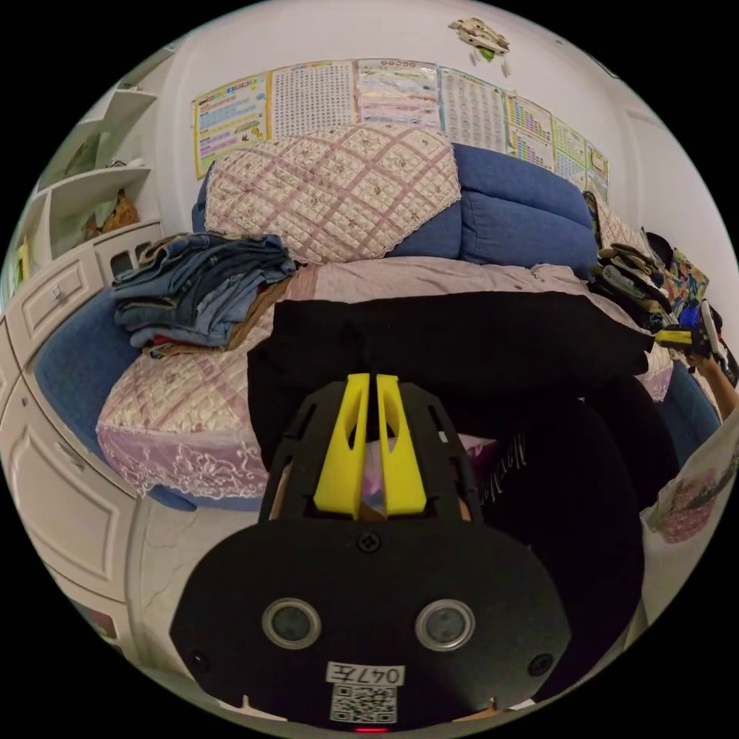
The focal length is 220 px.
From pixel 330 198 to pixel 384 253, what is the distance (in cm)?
38.7

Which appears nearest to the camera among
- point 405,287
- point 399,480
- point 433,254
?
point 399,480

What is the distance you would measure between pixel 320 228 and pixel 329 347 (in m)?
0.789

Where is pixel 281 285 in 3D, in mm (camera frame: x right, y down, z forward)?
(-382, -380, 803)

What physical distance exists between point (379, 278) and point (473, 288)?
386 mm

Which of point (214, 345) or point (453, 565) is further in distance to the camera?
point (214, 345)

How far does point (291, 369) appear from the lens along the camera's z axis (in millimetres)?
394

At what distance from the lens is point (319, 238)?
88.7cm

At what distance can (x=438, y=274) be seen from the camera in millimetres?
863

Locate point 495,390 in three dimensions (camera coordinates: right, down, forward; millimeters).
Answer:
(222, 23, 360)

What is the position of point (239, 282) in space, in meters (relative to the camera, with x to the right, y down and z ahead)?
(-0.439, -0.312, 0.587)

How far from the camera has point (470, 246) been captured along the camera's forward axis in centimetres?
103.5

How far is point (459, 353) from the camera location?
42.5 cm

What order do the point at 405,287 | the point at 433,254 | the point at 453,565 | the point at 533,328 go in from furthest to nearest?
the point at 433,254
the point at 405,287
the point at 533,328
the point at 453,565

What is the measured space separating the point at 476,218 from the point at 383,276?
72.0cm

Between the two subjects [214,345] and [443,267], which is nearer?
[214,345]

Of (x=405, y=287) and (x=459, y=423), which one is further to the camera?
(x=405, y=287)

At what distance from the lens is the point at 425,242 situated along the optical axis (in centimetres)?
98.1

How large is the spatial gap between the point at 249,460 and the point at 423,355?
1.269 ft

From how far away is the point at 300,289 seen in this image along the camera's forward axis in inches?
30.36

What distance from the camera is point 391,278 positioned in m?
0.832

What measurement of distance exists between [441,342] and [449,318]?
110mm

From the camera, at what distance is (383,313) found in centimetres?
53.3
